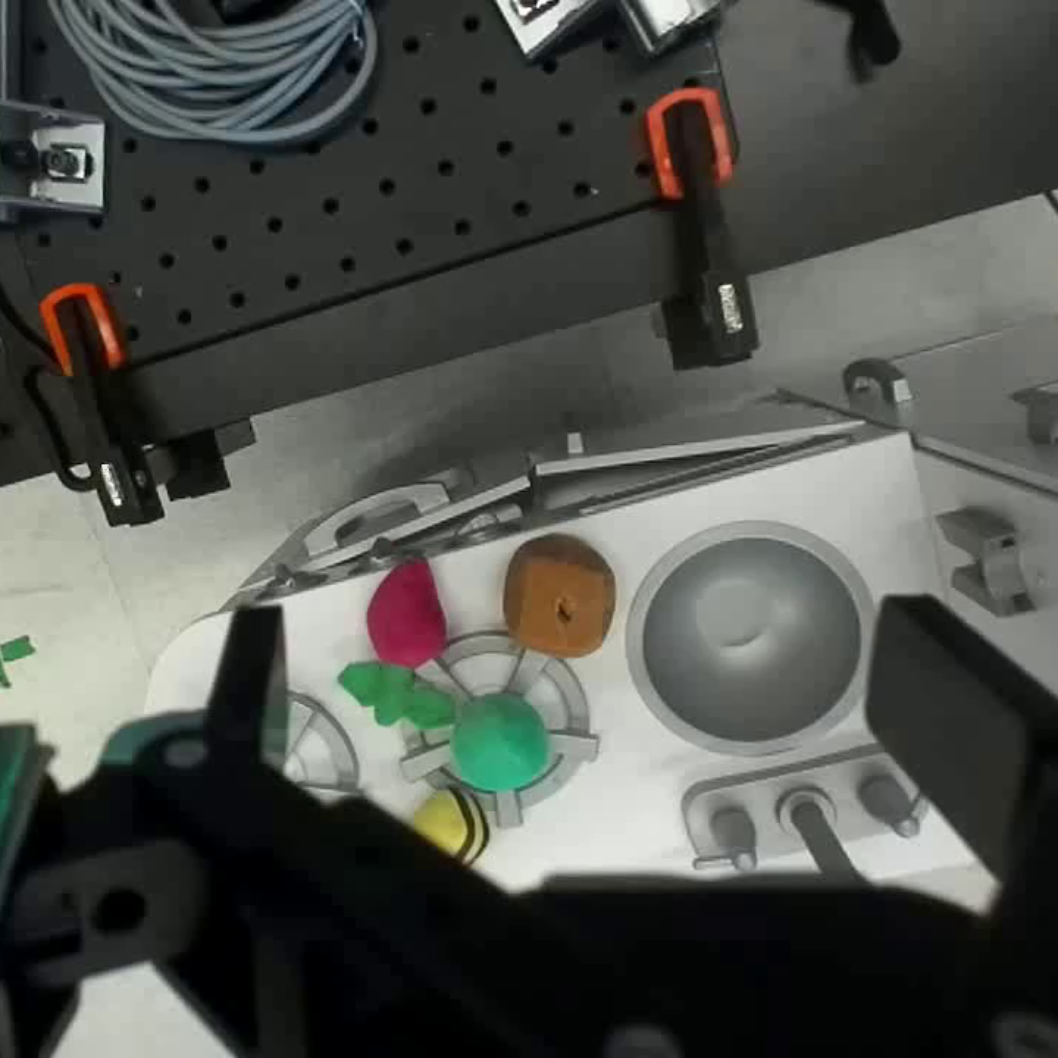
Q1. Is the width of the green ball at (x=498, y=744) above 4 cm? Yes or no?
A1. Yes.

